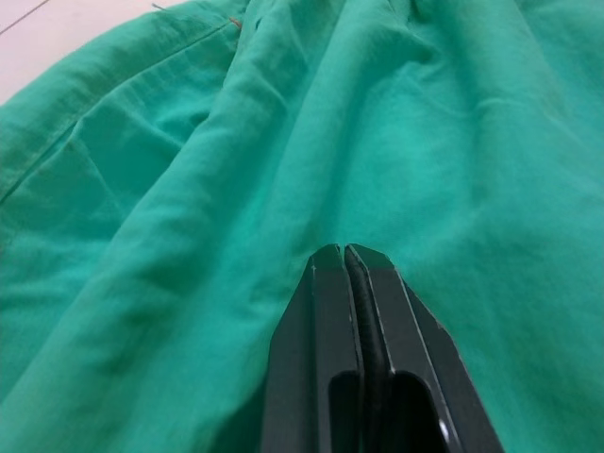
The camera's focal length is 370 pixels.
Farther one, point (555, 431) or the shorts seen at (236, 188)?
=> The shorts seen at (236, 188) is further away.
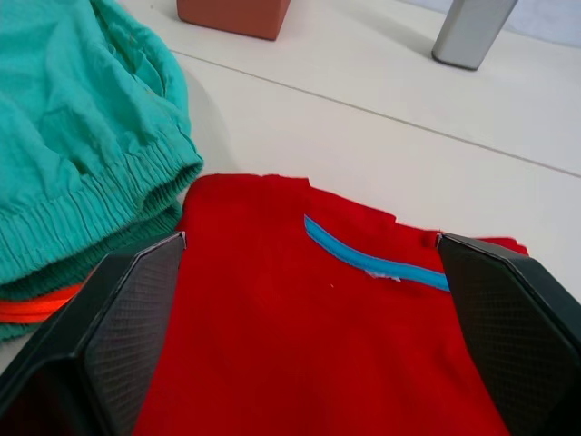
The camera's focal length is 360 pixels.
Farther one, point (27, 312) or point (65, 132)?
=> Point (65, 132) is further away.
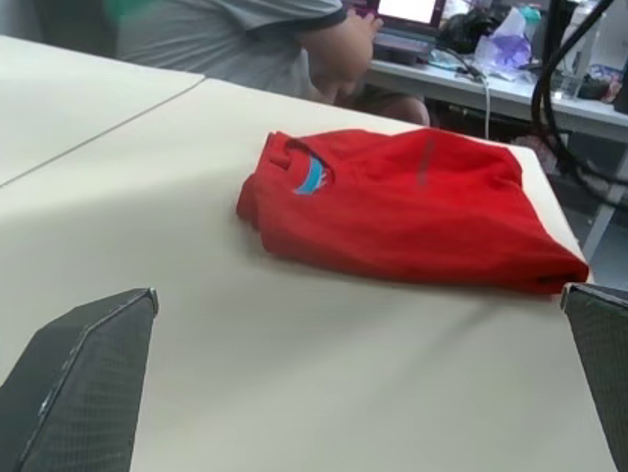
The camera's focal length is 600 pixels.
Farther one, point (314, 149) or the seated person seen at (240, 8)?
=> The seated person seen at (240, 8) is further away.
